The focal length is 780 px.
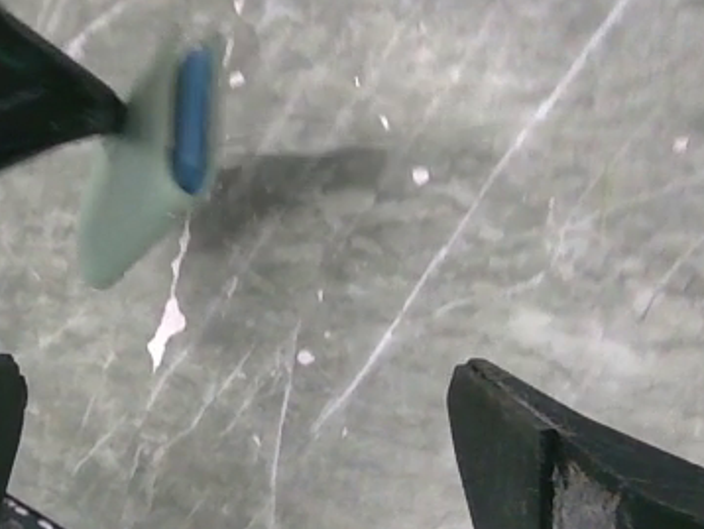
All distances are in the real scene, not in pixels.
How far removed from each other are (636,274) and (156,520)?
0.25 metres

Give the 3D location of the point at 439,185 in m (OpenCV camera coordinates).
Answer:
(0.036, -0.033, 0.328)

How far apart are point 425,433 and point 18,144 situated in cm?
19.4

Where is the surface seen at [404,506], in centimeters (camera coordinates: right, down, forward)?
(2.1, 10.0, 32.2)

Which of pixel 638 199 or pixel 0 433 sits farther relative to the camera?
pixel 638 199

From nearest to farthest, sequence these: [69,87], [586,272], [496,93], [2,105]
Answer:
[2,105] < [69,87] < [586,272] < [496,93]

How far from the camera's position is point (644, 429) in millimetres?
285

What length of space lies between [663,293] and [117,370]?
0.26m

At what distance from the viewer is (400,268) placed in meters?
0.33

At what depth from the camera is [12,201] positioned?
44.9 cm

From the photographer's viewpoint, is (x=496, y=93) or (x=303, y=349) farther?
(x=303, y=349)

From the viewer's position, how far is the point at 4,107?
0.25m

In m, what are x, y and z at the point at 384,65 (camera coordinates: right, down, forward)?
(0.014, -0.087, 0.345)

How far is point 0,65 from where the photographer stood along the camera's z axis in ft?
0.80

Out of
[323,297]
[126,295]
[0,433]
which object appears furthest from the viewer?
[126,295]

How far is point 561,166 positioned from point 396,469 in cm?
13.8

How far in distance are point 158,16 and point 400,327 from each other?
217 mm

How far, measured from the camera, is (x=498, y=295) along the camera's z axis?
313 millimetres

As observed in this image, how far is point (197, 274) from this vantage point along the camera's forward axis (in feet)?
1.25

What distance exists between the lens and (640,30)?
0.982ft

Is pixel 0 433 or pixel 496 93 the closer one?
pixel 0 433

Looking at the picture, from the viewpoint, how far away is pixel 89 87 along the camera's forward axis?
28.4 centimetres

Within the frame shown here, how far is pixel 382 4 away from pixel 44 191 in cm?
22.4
